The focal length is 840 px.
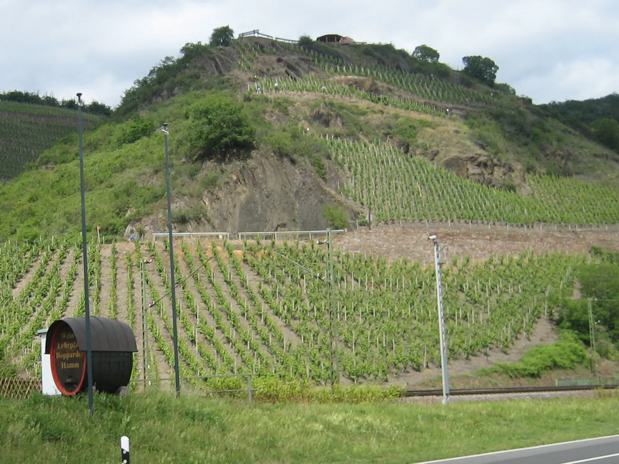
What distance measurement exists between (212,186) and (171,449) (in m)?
45.0

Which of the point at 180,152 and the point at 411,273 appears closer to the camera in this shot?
the point at 411,273

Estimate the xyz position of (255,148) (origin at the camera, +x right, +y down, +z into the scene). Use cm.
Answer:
(-442, -683, 6838)

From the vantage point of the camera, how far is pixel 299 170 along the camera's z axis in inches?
2754

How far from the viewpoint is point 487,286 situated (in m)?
57.3

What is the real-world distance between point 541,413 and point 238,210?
37.7 m

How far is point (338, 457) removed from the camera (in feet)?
70.8

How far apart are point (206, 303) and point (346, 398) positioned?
1825cm

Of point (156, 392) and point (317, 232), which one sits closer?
point (156, 392)

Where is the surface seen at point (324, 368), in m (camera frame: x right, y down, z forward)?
(0.74, 6.73, 41.34)

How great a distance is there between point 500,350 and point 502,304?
6.46 meters

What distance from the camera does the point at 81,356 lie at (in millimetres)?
22121

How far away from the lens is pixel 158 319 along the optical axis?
1820 inches

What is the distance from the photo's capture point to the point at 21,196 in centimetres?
7423

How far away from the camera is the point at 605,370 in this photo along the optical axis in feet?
170

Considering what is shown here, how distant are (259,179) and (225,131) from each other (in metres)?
4.73

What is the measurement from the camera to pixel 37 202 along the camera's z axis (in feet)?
229

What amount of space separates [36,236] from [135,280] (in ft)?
44.9

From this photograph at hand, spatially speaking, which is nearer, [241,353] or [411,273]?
[241,353]

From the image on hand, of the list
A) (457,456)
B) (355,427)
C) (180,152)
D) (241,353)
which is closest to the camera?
(457,456)

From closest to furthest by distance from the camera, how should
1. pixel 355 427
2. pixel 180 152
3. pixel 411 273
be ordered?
pixel 355 427, pixel 411 273, pixel 180 152

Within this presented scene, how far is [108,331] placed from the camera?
74.6 feet

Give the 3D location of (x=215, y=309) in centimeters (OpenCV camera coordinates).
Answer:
(-533, 437, 4724)
